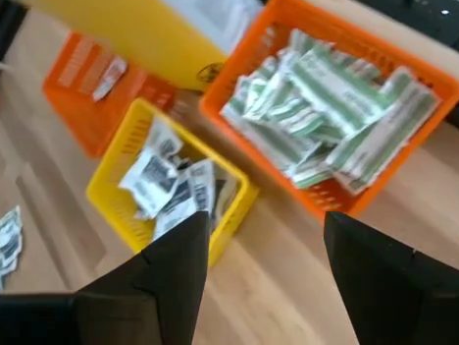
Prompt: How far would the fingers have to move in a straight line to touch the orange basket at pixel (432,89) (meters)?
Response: My estimate: 0.15 m.

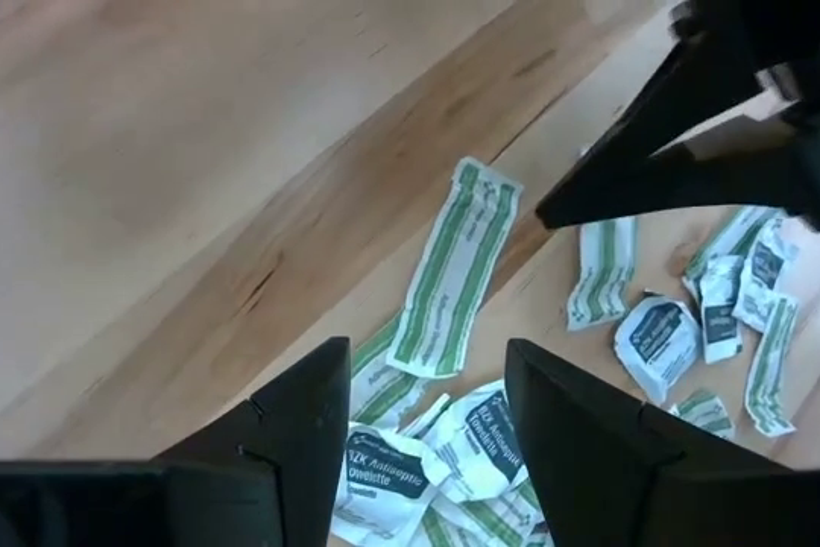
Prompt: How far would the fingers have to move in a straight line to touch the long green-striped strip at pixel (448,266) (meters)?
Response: My estimate: 0.09 m.

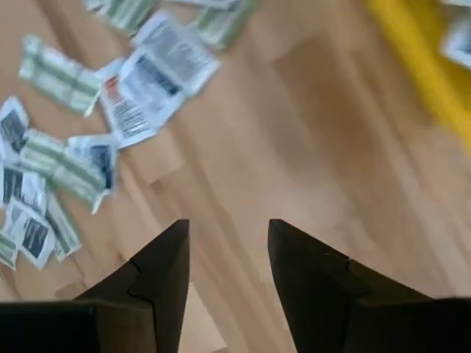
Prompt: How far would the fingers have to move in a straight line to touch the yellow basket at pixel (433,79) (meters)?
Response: My estimate: 0.13 m.

